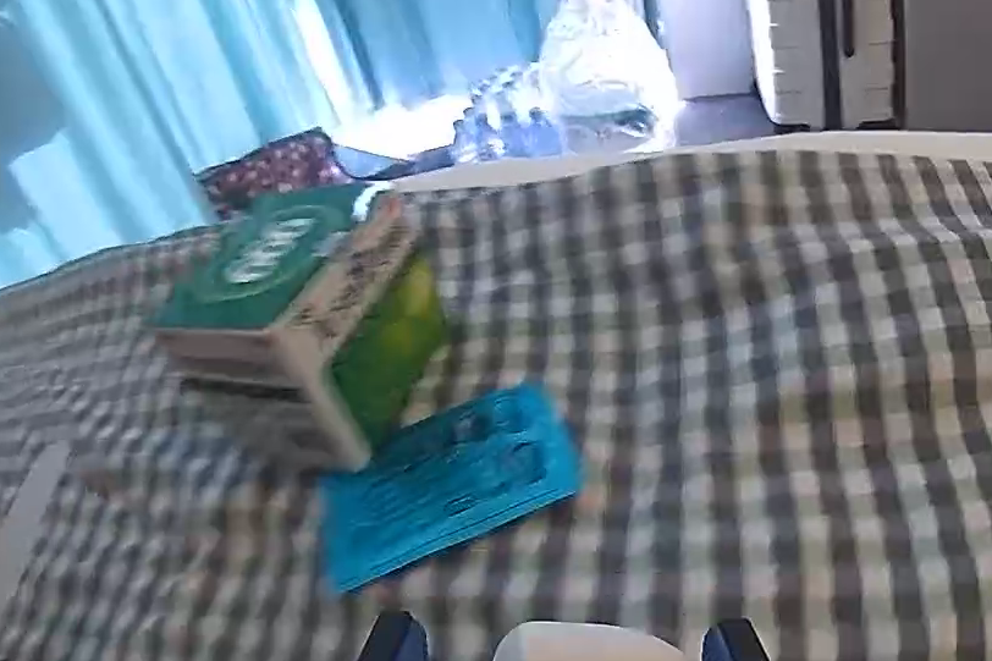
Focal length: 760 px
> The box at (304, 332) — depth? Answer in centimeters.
That's 24.8 centimeters.
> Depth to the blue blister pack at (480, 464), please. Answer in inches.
Maybe 10.8 inches.
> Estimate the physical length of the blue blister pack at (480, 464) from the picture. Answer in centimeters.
10.1 centimeters, roughly.
